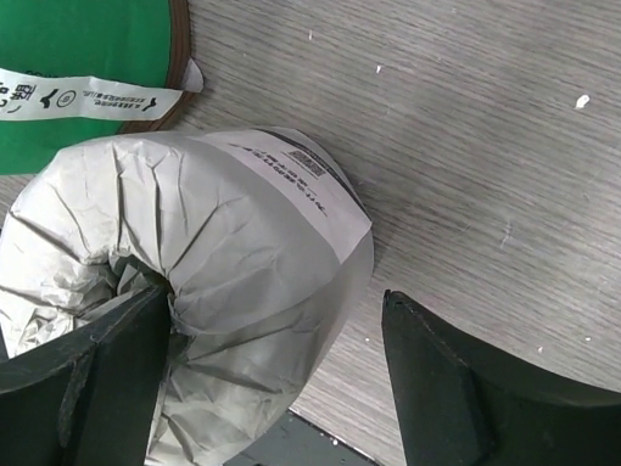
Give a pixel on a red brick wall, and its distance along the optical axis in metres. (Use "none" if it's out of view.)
none
What is the distance between the camera and the spot at (74,198), in metres?
~0.127 meters.
Distance of the grey roll at (197,307) from the lens, in metres? (Use "none" if it's out of view.)
~0.120 meters.
Taking depth into account, what's the distance between the spot at (413,371) and the spot at (263,80), in metres?
~0.159 meters.
